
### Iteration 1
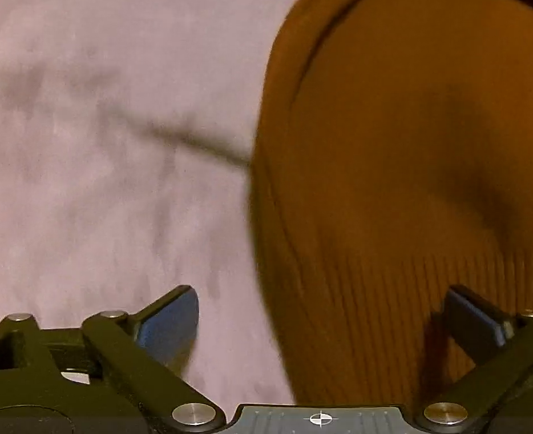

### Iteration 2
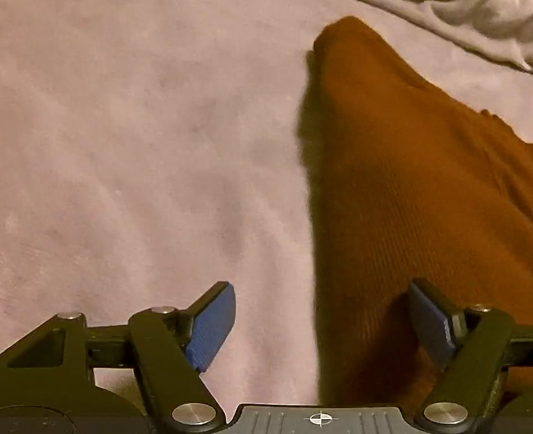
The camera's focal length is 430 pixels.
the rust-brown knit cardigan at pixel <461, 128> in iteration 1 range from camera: 18.0 cm
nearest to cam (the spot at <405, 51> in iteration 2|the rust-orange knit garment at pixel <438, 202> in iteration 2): The rust-orange knit garment at pixel <438, 202> in iteration 2
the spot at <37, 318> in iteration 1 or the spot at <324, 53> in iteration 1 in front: The spot at <37, 318> in iteration 1
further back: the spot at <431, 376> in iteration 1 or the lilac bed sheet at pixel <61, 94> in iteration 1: The lilac bed sheet at pixel <61, 94> in iteration 1
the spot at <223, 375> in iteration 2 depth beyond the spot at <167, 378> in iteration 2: 8.3 cm
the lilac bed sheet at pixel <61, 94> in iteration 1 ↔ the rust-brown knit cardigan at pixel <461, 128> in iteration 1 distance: 21.1 cm
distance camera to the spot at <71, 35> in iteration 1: 23.4 cm
